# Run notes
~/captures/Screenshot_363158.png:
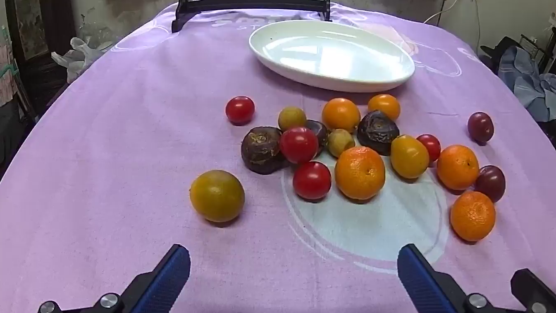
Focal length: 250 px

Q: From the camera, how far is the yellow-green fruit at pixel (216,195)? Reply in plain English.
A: The range from the camera to the yellow-green fruit at pixel (216,195) is 16.8 cm.
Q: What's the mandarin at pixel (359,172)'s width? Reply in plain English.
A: The width across the mandarin at pixel (359,172) works out to 4.2 cm.
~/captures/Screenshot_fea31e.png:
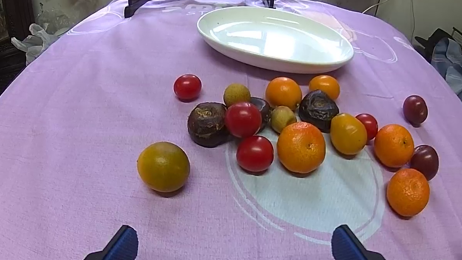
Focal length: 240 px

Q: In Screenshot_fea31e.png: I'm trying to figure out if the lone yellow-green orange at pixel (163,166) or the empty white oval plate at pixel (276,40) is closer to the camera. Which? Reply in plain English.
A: Depth-wise, of the lone yellow-green orange at pixel (163,166) and the empty white oval plate at pixel (276,40), the nearer is the lone yellow-green orange.
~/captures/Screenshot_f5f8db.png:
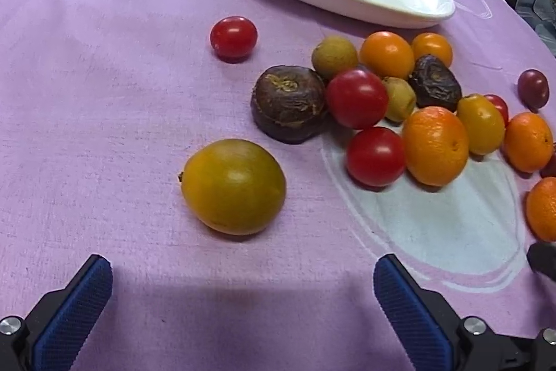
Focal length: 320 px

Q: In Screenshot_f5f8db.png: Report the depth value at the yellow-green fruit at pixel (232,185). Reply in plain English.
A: The distance between the lens and the yellow-green fruit at pixel (232,185) is 11.5 cm.
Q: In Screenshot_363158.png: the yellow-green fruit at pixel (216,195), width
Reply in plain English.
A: Edge to edge, the yellow-green fruit at pixel (216,195) spans 4.0 cm.
